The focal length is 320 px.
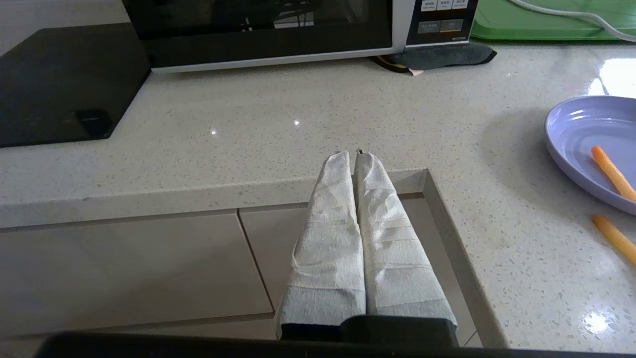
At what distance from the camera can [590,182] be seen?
27.5 centimetres

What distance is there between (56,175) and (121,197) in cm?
9.8

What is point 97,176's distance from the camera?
0.342m

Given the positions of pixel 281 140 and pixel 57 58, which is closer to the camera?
pixel 281 140

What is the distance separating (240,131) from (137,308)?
314mm

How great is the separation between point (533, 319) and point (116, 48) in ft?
2.194

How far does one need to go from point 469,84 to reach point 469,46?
0.291 feet

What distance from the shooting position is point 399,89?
1.454 ft

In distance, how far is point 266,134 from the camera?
1.282ft

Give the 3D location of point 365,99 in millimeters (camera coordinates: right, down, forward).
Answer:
(64, -109, 431)

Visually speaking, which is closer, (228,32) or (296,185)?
(296,185)

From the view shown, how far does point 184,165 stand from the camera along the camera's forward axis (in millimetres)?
352

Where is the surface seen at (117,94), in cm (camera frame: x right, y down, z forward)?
(-27.6, -11.8, 43.8)

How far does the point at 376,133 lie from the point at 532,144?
0.551 feet

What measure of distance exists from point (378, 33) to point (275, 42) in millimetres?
146

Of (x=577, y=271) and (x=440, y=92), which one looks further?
(x=440, y=92)

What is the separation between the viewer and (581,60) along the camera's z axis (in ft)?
1.513

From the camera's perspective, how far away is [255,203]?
325 millimetres

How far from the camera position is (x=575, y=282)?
23.6 centimetres

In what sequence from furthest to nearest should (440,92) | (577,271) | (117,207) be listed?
(440,92)
(117,207)
(577,271)

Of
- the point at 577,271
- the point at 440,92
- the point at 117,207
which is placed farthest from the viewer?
the point at 440,92

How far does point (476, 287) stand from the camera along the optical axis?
0.242 meters

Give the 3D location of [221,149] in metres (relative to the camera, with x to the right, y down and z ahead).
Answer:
(-0.112, -0.035, 0.372)
